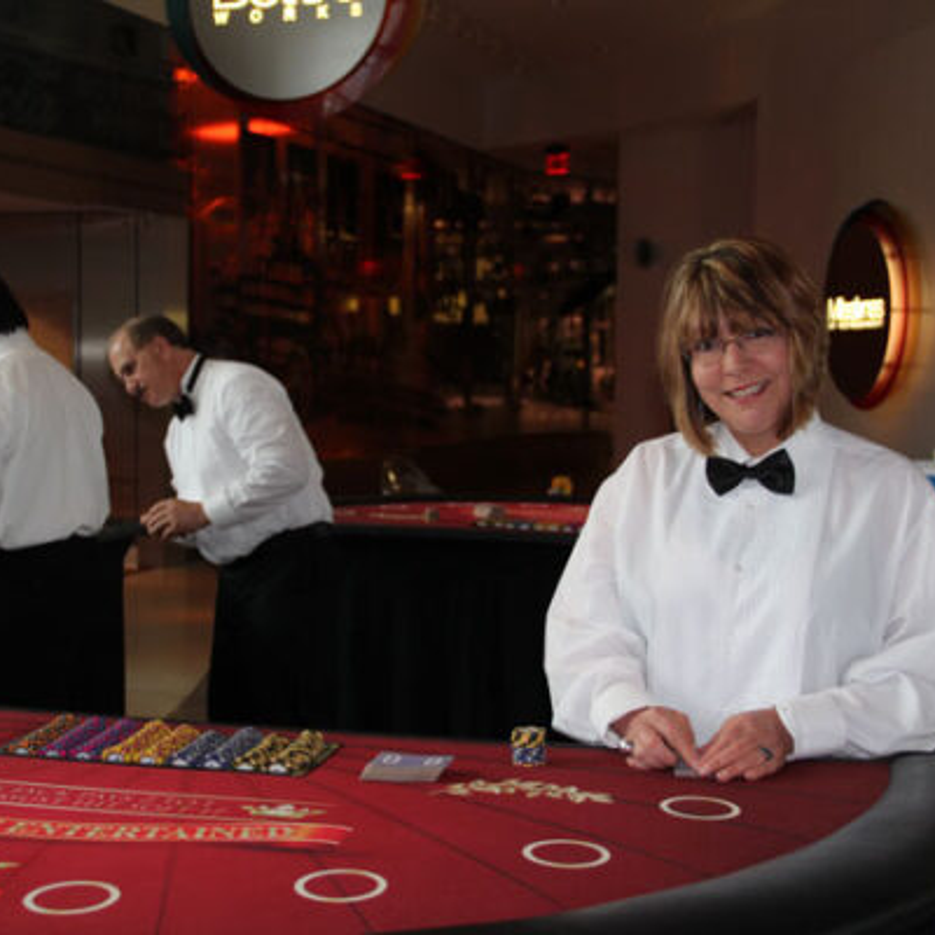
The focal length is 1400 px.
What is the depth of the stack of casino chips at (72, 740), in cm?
195.2
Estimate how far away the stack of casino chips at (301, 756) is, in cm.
187.4
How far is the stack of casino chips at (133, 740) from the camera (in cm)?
192.2
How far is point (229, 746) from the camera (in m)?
1.90
